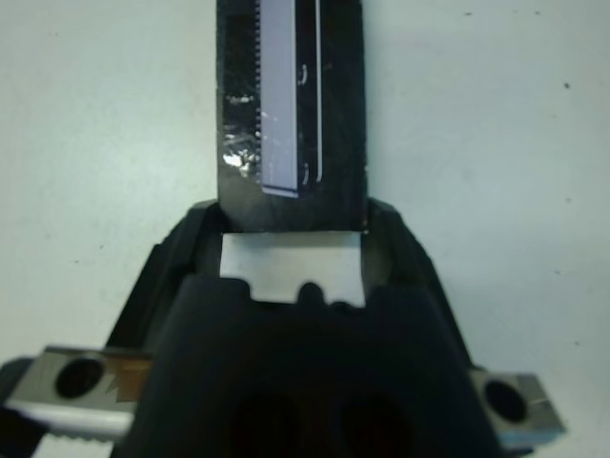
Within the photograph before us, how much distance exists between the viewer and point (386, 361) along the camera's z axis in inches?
1.86

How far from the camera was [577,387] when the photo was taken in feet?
0.423

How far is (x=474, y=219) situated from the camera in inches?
5.08

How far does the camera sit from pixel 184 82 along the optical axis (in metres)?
0.141

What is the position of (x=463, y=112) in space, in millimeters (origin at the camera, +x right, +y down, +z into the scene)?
(81, -55, 130)

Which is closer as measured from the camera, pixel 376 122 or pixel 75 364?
pixel 75 364

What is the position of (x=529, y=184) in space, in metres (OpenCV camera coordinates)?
(0.113, -0.021, 0.130)

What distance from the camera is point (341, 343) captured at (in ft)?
0.162

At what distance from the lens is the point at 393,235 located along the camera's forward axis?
89 mm

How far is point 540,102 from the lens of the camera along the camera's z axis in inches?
5.21

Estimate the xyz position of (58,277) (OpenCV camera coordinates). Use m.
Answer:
(-0.115, 0.023, 0.140)

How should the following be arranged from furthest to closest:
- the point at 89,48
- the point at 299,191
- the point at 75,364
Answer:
1. the point at 89,48
2. the point at 299,191
3. the point at 75,364

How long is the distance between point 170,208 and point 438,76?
0.142 metres

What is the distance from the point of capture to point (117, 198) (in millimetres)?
141

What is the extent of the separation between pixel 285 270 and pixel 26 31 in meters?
0.187

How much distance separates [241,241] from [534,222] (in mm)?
138

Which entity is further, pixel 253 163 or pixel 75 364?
pixel 253 163

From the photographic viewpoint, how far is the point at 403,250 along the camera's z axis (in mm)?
83

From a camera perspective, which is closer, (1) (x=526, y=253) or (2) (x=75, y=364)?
(2) (x=75, y=364)

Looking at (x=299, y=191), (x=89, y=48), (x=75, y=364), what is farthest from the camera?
(x=89, y=48)

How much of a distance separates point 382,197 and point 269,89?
67 millimetres

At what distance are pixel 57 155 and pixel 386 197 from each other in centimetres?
16.4

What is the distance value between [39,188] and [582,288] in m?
0.271
